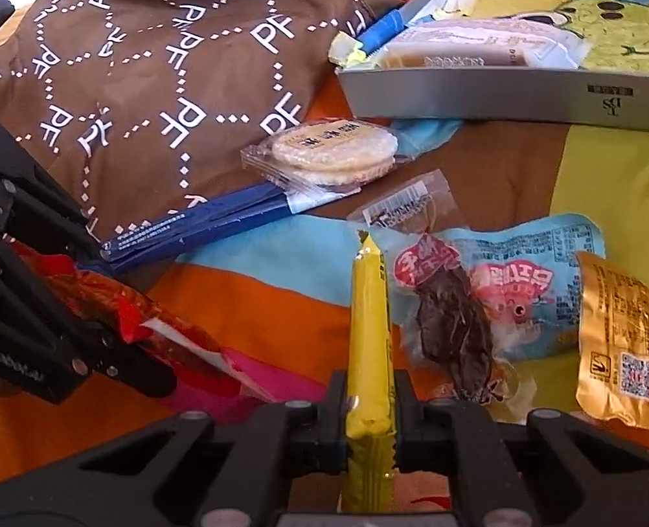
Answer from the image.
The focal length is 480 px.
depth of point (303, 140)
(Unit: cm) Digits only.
27.5
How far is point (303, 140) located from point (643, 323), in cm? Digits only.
20.8
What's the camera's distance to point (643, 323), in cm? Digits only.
12.3
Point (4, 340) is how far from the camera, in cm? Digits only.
12.6
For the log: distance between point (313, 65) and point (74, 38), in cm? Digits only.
24.6
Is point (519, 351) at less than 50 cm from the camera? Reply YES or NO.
YES.
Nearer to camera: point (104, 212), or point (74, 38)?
point (104, 212)
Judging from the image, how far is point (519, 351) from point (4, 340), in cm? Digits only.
19.0
